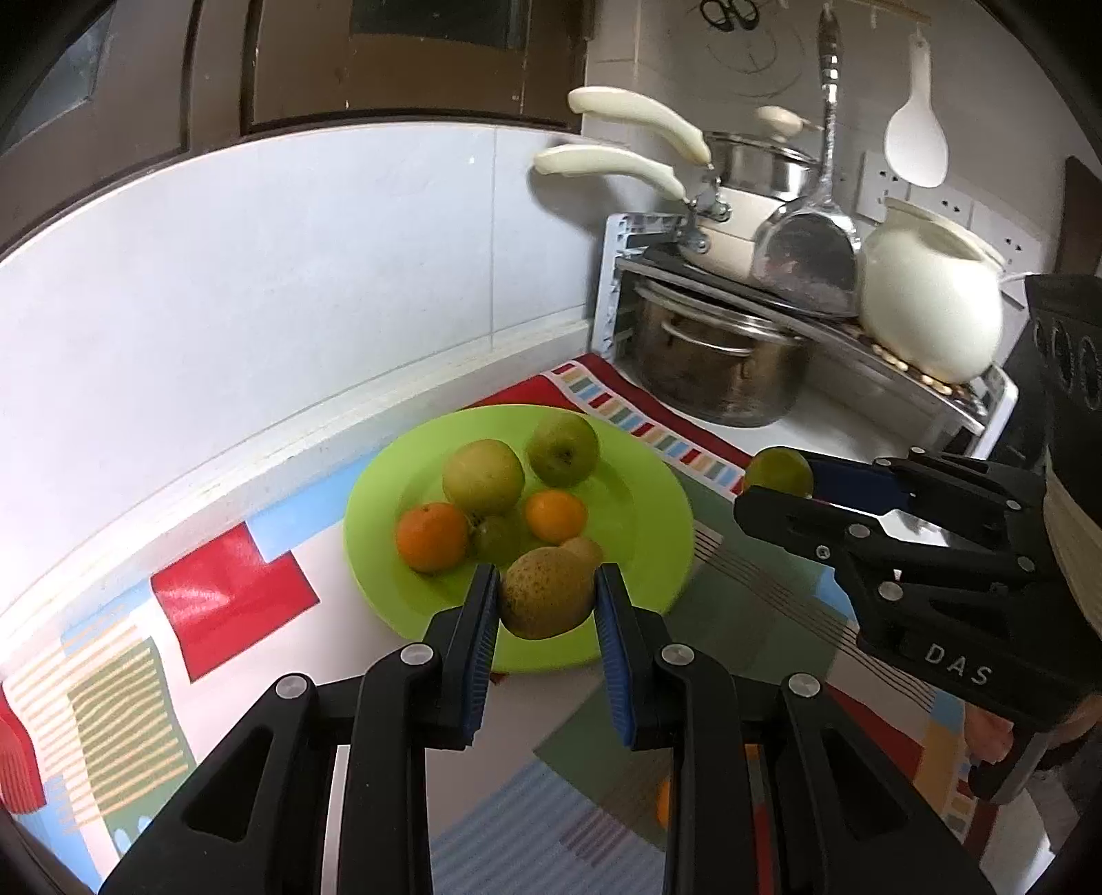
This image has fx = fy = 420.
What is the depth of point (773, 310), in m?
0.29
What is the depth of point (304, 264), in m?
0.21
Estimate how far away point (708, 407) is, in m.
0.37
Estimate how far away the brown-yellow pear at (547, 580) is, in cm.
11.4
